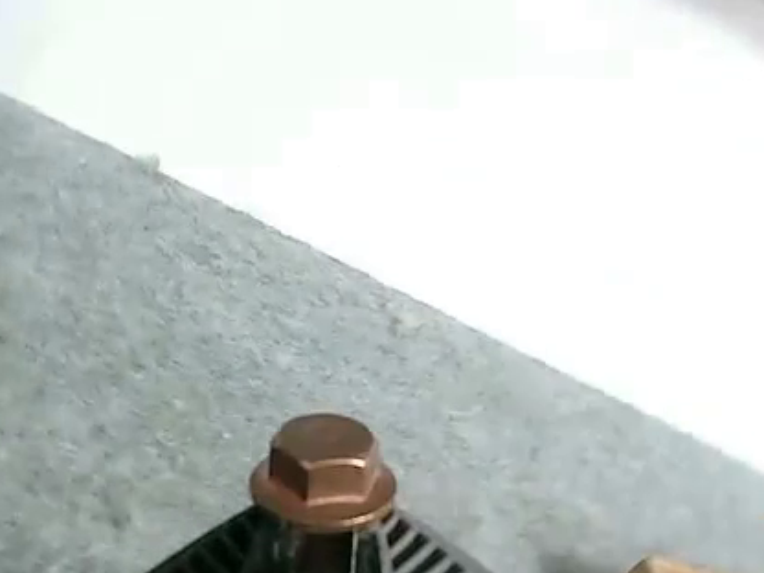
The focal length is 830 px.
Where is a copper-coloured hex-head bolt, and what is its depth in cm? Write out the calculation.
Location: (324, 480)
Endpoints: (272, 442), (388, 509)
Size in the image = √((388 − 272)² + (509 − 442)²) = 134 px
Actual size ≈ 1.9 cm
Distance = focal length × actual size ÷ size in the image = 830 × 1.9 ÷ 134 = 11.8 cm
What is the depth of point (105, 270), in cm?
36.6
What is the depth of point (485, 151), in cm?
44.3
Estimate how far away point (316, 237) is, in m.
0.476
